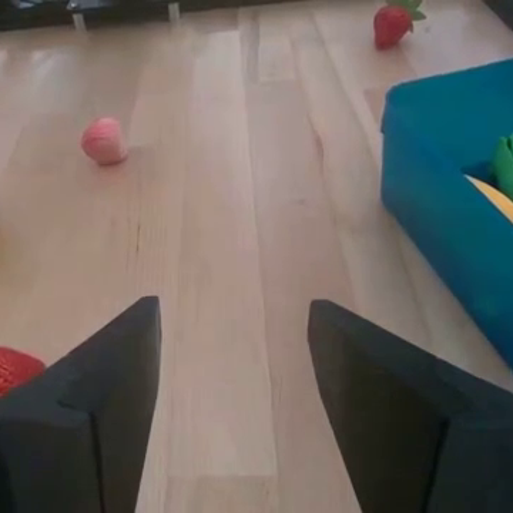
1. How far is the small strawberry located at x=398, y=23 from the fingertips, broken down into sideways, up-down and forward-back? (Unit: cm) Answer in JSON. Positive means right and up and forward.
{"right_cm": 17.1, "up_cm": 10.3, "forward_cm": 35.3}
